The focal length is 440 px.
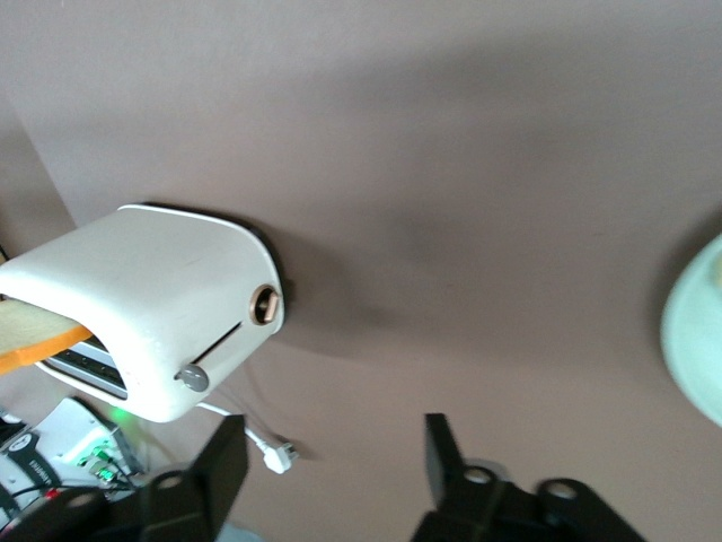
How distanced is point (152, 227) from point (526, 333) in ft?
1.157

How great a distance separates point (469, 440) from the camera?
0.437 m

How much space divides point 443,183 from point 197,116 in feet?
0.770

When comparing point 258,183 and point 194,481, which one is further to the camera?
point 258,183

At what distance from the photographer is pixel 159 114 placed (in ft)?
1.349

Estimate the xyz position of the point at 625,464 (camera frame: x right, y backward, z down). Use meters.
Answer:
(0.221, -0.366, 0.164)

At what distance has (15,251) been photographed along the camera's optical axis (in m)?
0.706

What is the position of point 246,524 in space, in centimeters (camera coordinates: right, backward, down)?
(-23.2, -83.8, 49.1)

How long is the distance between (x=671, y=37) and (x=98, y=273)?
1.355ft

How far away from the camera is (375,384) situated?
461 mm

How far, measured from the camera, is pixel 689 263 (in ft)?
0.879

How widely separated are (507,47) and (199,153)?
11.38 inches

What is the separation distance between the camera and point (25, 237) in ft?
2.185

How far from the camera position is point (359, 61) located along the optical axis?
0.302m

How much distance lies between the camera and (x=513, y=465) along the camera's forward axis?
0.427 meters

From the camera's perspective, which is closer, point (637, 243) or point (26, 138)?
point (637, 243)

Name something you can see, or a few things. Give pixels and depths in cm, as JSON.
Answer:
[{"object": "toaster button", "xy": [193, 376], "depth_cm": 32.6}, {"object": "round brownish dial", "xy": [265, 306], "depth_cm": 40.9}]

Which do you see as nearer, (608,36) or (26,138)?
(608,36)
